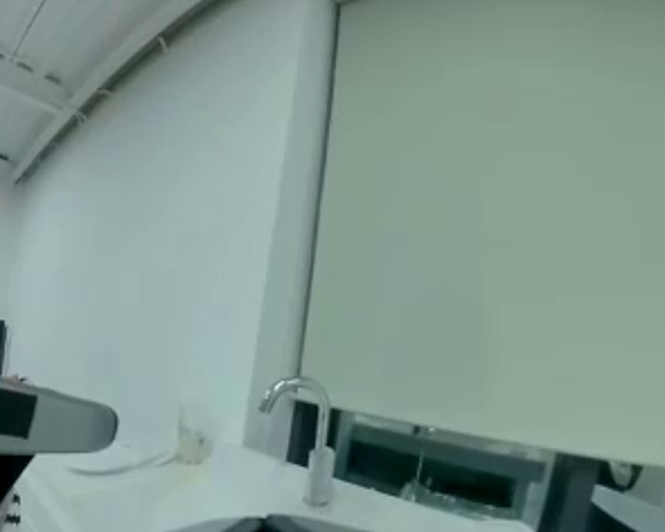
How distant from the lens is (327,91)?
48.18 inches

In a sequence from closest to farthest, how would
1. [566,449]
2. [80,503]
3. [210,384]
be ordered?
[80,503] → [566,449] → [210,384]

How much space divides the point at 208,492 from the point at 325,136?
44.57 inches

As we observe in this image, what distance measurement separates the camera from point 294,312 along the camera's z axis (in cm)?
98.6

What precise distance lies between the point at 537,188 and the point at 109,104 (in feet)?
7.85

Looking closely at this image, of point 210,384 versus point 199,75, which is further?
point 199,75

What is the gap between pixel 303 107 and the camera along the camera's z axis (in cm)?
107.8

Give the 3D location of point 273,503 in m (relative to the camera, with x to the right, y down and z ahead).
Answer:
(-0.106, 0.478, 0.572)

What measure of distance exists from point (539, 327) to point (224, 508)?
2.566 feet

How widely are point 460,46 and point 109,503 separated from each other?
1501 mm

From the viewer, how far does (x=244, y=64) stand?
122.2 centimetres

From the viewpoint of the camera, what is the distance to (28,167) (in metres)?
2.76

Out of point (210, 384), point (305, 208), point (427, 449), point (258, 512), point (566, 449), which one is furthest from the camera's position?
point (427, 449)

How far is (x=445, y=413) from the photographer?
2.468ft

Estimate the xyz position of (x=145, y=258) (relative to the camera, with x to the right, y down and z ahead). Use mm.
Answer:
(-705, -52, 1181)

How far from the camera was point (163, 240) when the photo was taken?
1.15 m

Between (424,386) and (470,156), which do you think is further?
(470,156)

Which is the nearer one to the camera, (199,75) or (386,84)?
(386,84)

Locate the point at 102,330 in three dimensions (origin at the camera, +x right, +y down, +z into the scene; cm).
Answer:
(-97.3, 24.3, 121.9)

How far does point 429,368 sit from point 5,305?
140.25 inches

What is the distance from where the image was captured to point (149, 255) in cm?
117.2

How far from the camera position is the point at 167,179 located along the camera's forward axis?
49.14 inches

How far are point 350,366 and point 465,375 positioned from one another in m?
0.30
